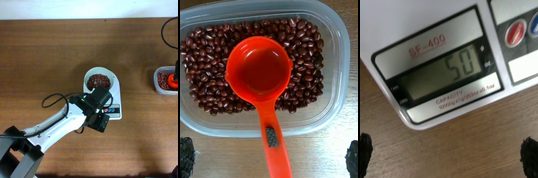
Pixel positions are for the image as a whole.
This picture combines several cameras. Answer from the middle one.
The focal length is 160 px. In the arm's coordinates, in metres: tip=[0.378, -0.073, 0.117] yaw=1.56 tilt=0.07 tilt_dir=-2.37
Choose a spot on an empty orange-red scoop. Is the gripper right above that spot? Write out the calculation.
Empty orange-red scoop: pixel (259, 69)
Going straight down, the gripper lands at: (275, 105)
Offset right in the picture ≈ -0.015 m
Offset up in the picture ≈ 0.029 m
Picture right, in the arm's axes = (cos(yaw), sin(yaw)) = (cos(1.56), sin(1.56)) = (0.011, 1.000)
Picture up, in the arm's axes = (-sin(yaw), cos(yaw)) = (-1.000, 0.011)
Move = offset right × picture right + offset up × picture up = -0.015 × (0.011, 1.000) + 0.029 × (-1.000, 0.011) = (-0.029, -0.015) m
New position = tip + move = (0.378, -0.073) + (-0.029, -0.015) = (0.349, -0.088) m
Length of the move = √((-0.029)² + (-0.015)²) = 0.033 m
Lined up (within 0.02 m)? 0.033 ≥ 0.02, so no
